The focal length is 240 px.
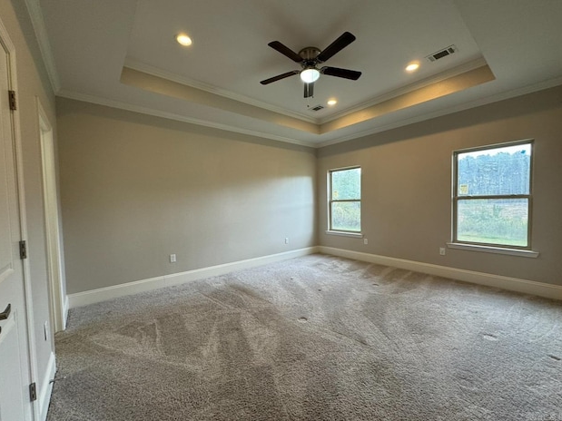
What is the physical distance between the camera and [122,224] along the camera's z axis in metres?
3.35

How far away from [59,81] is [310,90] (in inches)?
112

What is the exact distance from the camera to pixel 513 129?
3.25 meters

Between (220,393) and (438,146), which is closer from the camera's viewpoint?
(220,393)

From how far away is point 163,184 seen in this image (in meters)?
3.68

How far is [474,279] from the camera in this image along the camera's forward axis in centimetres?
361

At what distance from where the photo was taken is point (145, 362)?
1.93 meters

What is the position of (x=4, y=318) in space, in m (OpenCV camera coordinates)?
(-1.05, 0.41, 0.91)

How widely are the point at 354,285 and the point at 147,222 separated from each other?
3.23 metres

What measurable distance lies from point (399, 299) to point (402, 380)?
151 cm

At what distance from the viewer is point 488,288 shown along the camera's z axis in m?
3.36

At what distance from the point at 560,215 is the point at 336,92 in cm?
331

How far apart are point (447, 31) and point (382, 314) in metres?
3.04

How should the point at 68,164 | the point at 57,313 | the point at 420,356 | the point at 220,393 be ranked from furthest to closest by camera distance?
the point at 68,164
the point at 57,313
the point at 420,356
the point at 220,393

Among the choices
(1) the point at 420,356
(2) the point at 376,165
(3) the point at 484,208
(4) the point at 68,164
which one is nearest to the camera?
(1) the point at 420,356

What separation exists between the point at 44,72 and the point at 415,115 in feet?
15.8

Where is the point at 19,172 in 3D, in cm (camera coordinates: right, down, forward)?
(-138, -20, 126)

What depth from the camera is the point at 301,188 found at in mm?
5607

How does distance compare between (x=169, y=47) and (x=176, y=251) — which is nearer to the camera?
(x=169, y=47)

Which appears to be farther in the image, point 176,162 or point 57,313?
point 176,162

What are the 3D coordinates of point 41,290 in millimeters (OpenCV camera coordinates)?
(-1677, 563, 1673)

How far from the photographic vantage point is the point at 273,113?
170 inches

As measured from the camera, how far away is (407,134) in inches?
169
